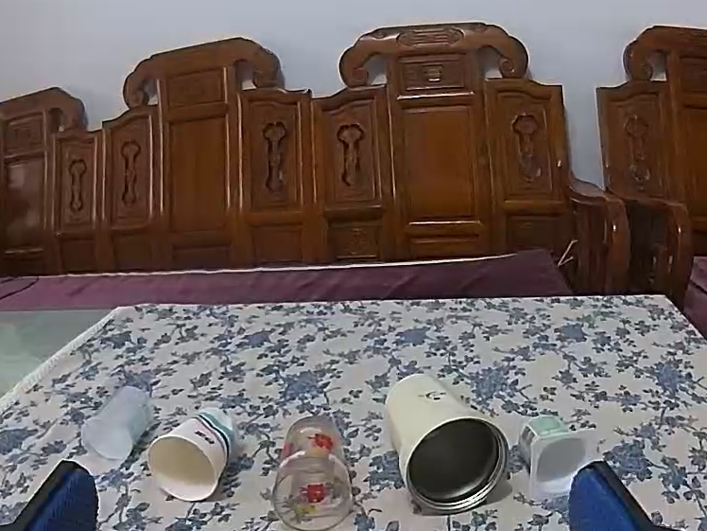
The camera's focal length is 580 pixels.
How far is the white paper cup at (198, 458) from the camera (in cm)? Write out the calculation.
True span ≈ 6.6 cm
Endpoints: (177, 425), (216, 485)
Apparent span = √((216 - 177)² + (485 - 425)²) = 72 px
Depth = focal length · true span / apparent span = 580 · 6.6 / 72 = 53.2 cm
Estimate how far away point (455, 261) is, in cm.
150.8
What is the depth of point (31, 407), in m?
0.715
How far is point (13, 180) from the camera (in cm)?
187.9
